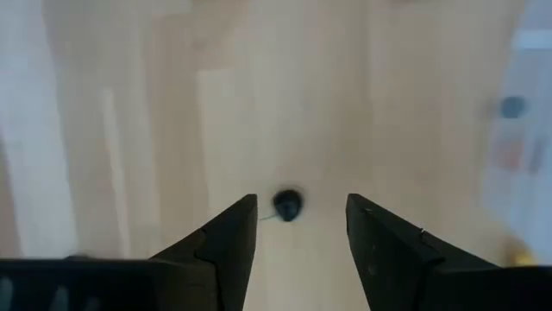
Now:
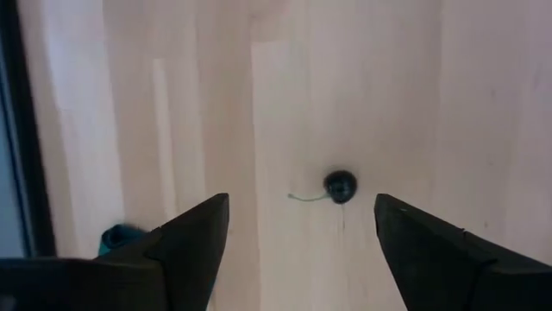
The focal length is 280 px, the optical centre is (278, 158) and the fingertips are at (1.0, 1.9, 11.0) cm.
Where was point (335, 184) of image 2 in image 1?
[283, 203]
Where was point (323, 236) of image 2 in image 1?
[274, 254]
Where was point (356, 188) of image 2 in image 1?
[303, 206]
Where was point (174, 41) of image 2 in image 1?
[123, 72]
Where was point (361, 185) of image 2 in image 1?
[308, 202]
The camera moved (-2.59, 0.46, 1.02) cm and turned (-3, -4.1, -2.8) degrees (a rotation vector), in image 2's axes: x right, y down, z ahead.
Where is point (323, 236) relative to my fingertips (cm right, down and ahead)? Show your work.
In image 1: (274, 254)
Lens distortion: small
With the camera's turn undone = (274, 254) rotated by (3, 4.1, 2.8) degrees = (290, 238)
Disparity in x = 290 − 323 = -33 px
Pixels from centre = 290 − 278 = 12 px
Depth = (focal length × move right − pixels from centre × move ahead) / disparity = (280 × (-2.59) − 12 × 1.02) / (-33) = (-725.2 − 12.24) / (-33) = -737.44 / (-33) = 22.3 cm
Right of the camera = (x − centre x) × depth / focal length = (323 − 278) × 22.3 / 280 = 3.6 cm
Down from the camera = (y − centre y) × depth / focal length = (236 − 158) × 22.3 / 280 = 6.2 cm
From the fingertips = (right, down, depth) − fingertips = (3.6, 6.2, 22.3) − (1.0, 1.9, 11.0) = (2.6, 4.3, 11.3) cm
Would the fingertips close on that exact spot? no
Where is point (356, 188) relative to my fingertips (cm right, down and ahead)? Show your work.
In image 1: (303, 206)
Lens distortion: small
With the camera's turn undone = (303, 206) rotated by (3, 4.1, 2.8) degrees = (321, 193)
Disparity in x = 321 − 356 = -35 px
Pixels from centre = 321 − 278 = 43 px
Depth = (focal length × move right − pixels from centre × move ahead) / disparity = (280 × (-2.59) − 43 × 1.02) / (-35) = (-725.2 − 43.86) / (-35) = -769.06 / (-35) = 22.0 cm
Right of the camera = (x − centre x) × depth / focal length = (356 − 278) × 22.0 / 280 = 6.1 cm
Down from the camera = (y − centre y) × depth / focal length = (188 − 158) × 22.0 / 280 = 2.4 cm
From the fingertips = (right, down, depth) − fingertips = (6.1, 2.4, 22.0) − (1.0, 1.9, 11.0) = (5.1, 0.5, 11.0) cm
Would the fingertips close on that exact spot? no
